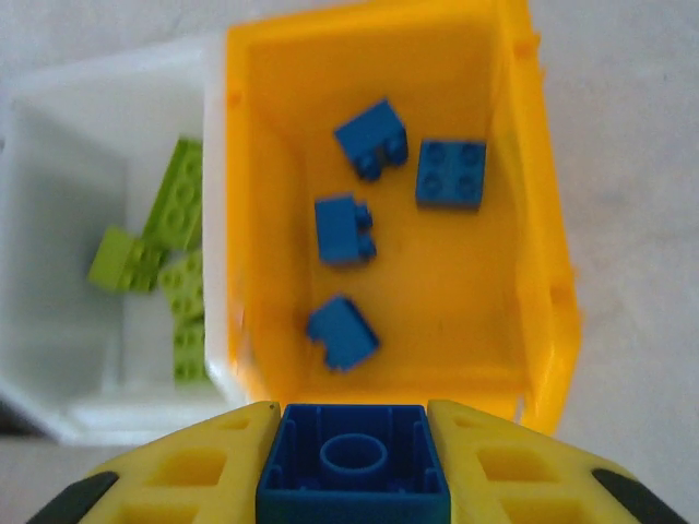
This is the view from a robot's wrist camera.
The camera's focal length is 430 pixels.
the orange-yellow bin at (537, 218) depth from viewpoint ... 14.3cm.
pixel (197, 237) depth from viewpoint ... 24.7cm.
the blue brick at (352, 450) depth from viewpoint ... 8.2cm.
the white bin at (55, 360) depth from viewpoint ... 21.0cm.
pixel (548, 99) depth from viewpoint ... 22.4cm.
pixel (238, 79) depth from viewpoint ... 17.5cm.
